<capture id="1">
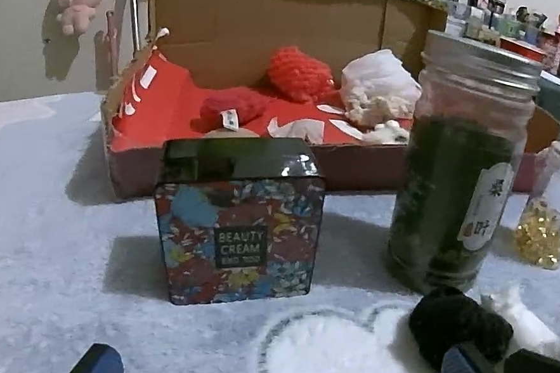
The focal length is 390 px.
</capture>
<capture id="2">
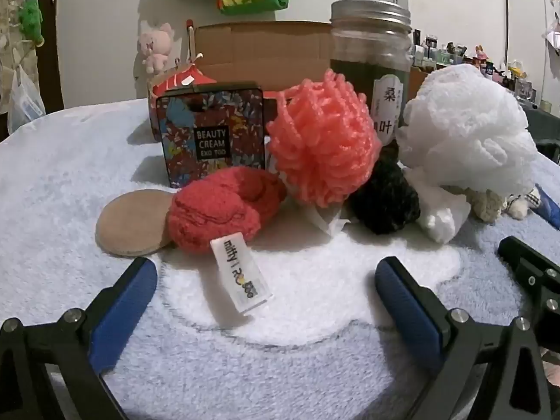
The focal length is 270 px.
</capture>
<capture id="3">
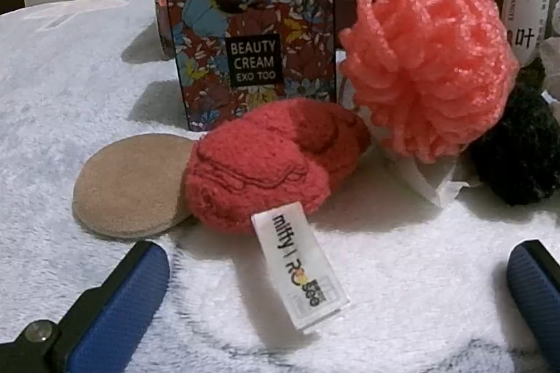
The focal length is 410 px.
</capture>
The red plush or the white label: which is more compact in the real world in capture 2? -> the white label
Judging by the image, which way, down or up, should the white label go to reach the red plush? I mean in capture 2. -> up
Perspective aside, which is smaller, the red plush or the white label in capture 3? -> the white label
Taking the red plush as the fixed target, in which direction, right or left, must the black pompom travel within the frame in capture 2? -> left
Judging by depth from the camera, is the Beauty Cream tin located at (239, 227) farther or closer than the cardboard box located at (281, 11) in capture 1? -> closer
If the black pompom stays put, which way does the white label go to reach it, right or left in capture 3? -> right
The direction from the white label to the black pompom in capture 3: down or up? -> up
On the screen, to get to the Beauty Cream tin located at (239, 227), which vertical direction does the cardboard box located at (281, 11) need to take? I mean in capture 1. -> down
